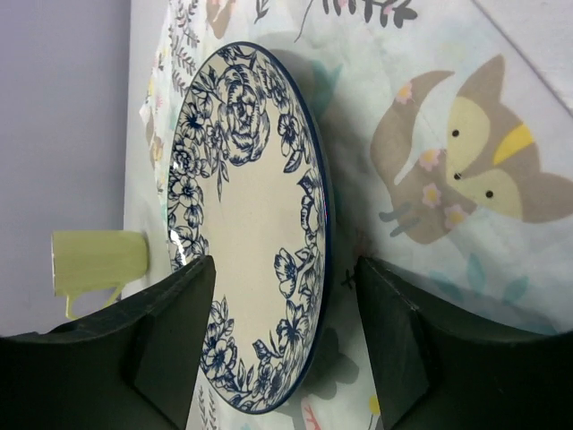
**Question:** Down or up in the picture: which way must the cloth near (444, 132) go to end up at the mug near (92, 260)?
**Answer:** down

**Question:** Using the cloth near (444, 132) as the anchor, which vertical direction in the image is the plate near (249, 201)? Answer up or down.
**Answer:** down

**Question:** Would a person carrying the plate near (249, 201) over to the mug near (92, 260) have to move it toward the right or the left side of the photo?
**Answer:** left

